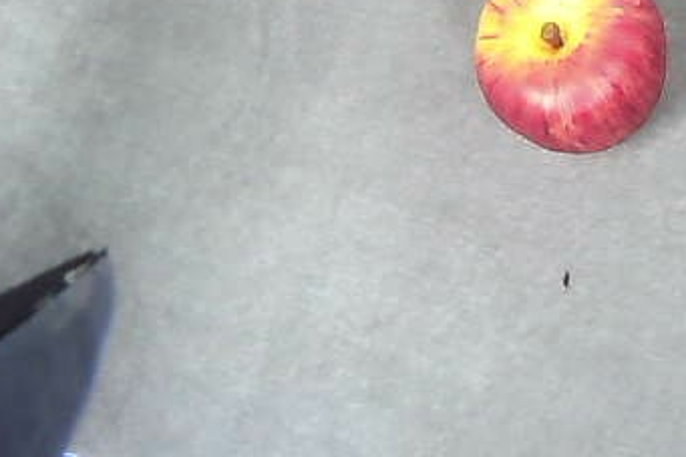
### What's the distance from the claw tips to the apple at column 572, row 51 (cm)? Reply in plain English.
It measures 19.6 cm.

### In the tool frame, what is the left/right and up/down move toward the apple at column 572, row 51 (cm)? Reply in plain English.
It's 4.5 cm to the right and 2.7 cm down in the gripper's frame.

